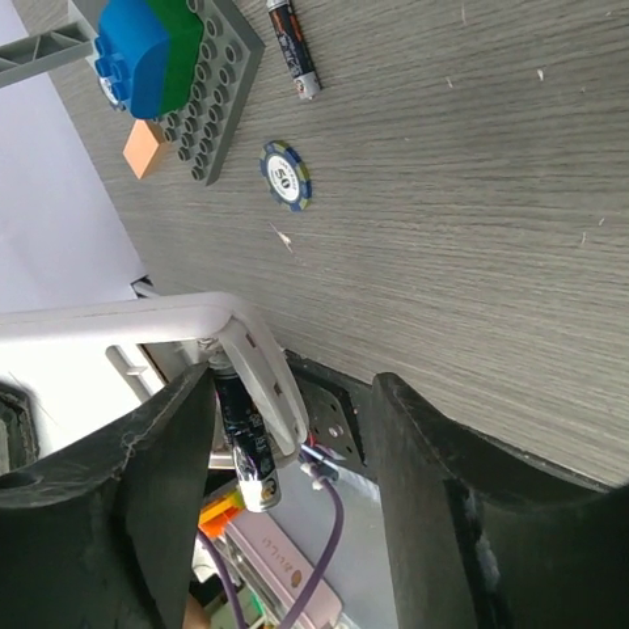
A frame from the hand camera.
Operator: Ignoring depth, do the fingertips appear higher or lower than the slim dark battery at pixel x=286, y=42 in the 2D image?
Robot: lower
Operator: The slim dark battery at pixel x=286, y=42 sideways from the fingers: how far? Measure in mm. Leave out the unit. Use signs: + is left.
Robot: +5
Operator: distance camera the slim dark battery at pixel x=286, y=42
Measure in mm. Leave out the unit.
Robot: 238
